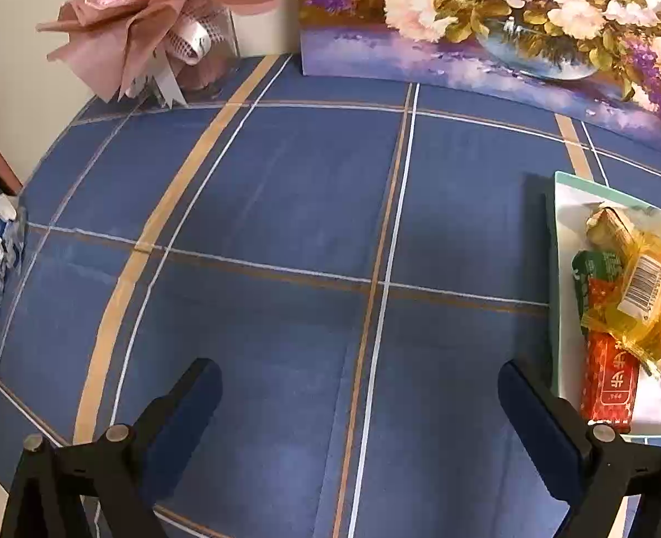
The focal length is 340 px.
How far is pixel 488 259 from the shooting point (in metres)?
0.26

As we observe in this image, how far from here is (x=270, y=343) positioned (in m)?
0.24

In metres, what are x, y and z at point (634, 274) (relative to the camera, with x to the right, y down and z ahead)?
(0.196, 0.004, 0.154)

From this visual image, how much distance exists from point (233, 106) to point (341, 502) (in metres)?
0.45

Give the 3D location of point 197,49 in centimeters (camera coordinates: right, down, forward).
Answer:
(-15.3, -24.0, 29.8)

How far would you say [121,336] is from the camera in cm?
25.5

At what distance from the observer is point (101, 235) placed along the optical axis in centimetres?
31.6

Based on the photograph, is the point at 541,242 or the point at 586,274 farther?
the point at 541,242

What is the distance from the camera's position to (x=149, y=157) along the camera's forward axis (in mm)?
370

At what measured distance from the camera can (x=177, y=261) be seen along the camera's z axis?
0.29 meters

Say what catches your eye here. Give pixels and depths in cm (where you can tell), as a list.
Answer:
- tray (560, 217)
- yellow packet (641, 295): 14.3 cm

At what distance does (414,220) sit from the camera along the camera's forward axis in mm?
281

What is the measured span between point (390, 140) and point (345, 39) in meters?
0.17

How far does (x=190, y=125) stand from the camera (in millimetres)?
392

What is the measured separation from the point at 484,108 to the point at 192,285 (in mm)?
382

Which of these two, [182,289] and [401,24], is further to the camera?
[401,24]

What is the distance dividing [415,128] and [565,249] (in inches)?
7.97

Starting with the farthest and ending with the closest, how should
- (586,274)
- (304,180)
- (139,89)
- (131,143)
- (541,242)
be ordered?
(131,143), (139,89), (304,180), (541,242), (586,274)
